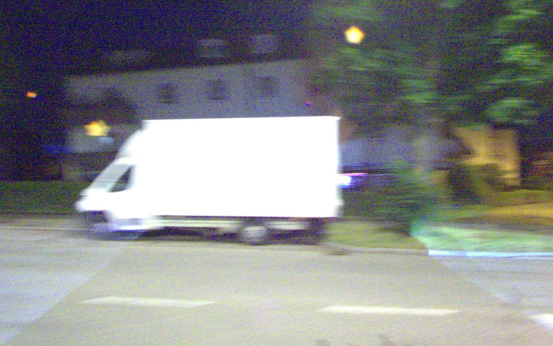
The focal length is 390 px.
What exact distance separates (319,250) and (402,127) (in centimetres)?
1548

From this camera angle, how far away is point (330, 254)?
824cm

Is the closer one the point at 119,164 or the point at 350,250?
the point at 350,250

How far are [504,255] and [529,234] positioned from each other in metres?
2.39

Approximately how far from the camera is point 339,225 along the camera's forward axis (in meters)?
11.1

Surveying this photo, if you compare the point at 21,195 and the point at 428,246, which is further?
the point at 21,195

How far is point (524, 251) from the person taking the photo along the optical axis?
855 centimetres

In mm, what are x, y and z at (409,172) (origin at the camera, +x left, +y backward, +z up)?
(-3313, -9743, -6)

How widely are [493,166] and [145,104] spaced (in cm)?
3188

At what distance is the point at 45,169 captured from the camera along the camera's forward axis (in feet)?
98.6

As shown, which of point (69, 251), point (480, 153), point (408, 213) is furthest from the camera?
point (480, 153)

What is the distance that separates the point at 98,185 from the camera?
1014 cm

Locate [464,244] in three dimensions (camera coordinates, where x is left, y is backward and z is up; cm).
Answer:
(-431, -894, -158)

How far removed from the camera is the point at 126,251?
8.40 m

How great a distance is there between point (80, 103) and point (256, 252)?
20.9 metres

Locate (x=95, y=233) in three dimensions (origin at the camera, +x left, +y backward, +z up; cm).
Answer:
(470, -1009, -151)

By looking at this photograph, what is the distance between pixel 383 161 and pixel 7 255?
19.2 meters

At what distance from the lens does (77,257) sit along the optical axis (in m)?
7.48

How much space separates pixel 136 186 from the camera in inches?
391

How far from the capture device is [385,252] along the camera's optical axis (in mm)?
8690

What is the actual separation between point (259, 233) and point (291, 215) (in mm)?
900

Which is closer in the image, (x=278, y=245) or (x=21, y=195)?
(x=278, y=245)

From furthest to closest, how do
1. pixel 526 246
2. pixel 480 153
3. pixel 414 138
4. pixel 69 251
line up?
1. pixel 480 153
2. pixel 414 138
3. pixel 526 246
4. pixel 69 251
